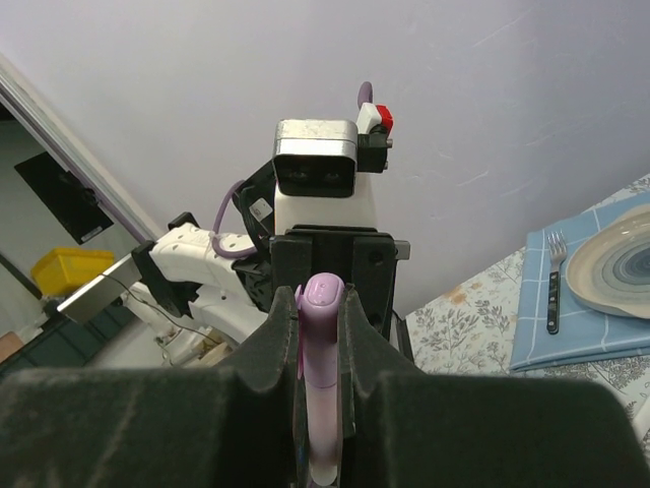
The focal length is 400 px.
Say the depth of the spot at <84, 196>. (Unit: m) 0.740 meters
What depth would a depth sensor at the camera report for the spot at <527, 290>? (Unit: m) 0.584 meters
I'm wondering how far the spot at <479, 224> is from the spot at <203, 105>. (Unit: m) 0.543 meters
